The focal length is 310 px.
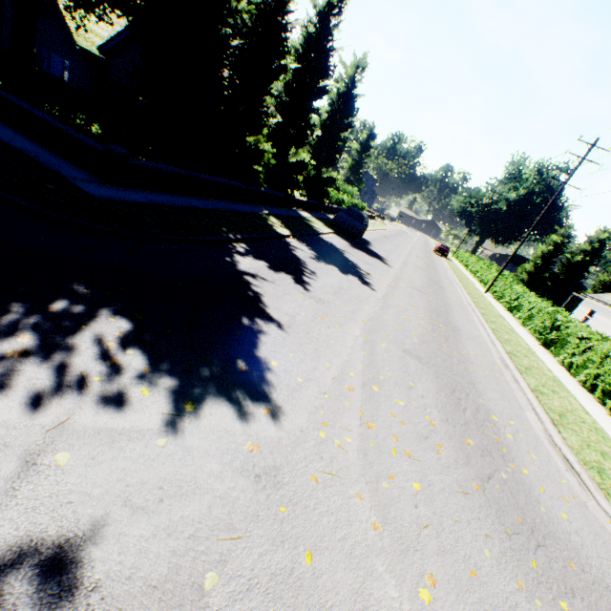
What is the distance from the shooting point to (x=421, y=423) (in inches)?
185

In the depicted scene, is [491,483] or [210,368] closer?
[210,368]

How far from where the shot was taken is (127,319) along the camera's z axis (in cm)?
393

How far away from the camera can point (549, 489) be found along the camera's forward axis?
4605mm

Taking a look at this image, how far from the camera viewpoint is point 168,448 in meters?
2.69

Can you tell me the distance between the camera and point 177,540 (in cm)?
214

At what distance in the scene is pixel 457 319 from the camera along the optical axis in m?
12.4

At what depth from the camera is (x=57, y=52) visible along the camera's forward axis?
1891cm

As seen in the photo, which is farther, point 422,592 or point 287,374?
point 287,374

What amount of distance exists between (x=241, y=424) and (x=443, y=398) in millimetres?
4173

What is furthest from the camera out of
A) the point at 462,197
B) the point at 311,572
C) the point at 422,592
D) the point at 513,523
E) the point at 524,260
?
the point at 462,197

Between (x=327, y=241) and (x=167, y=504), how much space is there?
46.7ft

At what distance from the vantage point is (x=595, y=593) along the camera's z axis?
3.28 meters

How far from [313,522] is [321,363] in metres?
2.52

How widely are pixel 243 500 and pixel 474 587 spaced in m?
2.24

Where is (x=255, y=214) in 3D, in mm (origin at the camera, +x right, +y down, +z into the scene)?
(-2137, -3887, 13023)

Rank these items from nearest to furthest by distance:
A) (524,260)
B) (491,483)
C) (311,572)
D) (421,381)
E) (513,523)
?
(311,572) < (513,523) < (491,483) < (421,381) < (524,260)

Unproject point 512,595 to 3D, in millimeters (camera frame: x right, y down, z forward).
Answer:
(1928, 2703, 2850)

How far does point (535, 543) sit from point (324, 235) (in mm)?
14757

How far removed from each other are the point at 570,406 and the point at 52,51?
31.5 m

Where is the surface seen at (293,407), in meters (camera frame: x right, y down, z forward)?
(-0.15, 1.27, 3.81)

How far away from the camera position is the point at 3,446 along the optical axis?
219cm
